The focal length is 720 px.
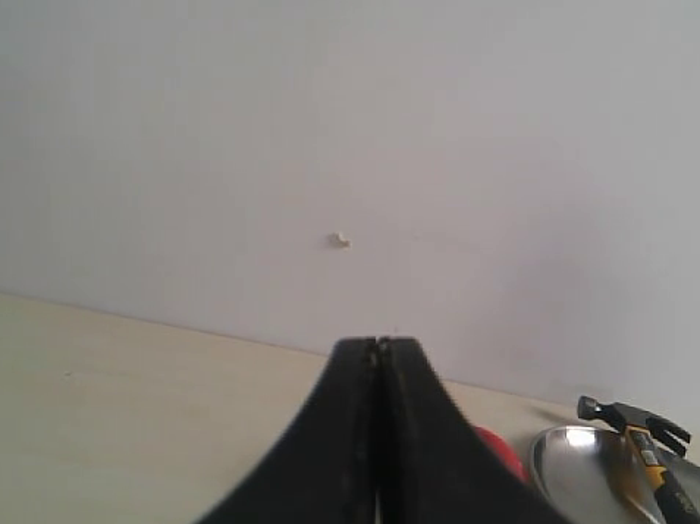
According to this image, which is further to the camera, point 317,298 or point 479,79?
point 317,298

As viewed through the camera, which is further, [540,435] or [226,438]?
[540,435]

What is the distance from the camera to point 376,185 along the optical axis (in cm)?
67.6

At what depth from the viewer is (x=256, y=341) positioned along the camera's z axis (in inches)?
28.79

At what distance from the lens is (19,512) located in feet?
1.487

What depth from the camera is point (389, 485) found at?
0.319ft

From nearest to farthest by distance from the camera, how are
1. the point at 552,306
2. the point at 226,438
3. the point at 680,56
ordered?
1. the point at 226,438
2. the point at 680,56
3. the point at 552,306

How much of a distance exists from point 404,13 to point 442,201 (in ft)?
0.597

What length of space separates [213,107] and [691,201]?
1.572 ft

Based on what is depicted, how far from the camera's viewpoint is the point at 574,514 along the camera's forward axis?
0.623 m

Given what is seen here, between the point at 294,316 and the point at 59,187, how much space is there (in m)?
0.247

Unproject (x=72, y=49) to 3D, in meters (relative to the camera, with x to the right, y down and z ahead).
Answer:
(-0.228, -0.175, 0.592)

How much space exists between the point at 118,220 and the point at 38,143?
9.4cm

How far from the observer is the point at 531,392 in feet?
2.629

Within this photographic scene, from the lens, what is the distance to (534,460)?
0.658 metres

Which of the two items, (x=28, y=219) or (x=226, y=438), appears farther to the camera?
(x=28, y=219)

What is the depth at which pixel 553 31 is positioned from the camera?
62.8cm

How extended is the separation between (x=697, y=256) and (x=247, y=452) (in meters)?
0.498

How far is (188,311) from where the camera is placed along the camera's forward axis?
0.710 metres

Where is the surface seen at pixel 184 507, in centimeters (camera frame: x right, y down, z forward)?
(-10.8, 16.0, 49.8)

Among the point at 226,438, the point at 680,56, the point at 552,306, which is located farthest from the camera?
the point at 552,306

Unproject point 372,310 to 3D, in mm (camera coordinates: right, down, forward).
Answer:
(22, 49, 734)

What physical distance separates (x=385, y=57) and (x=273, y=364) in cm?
30.7
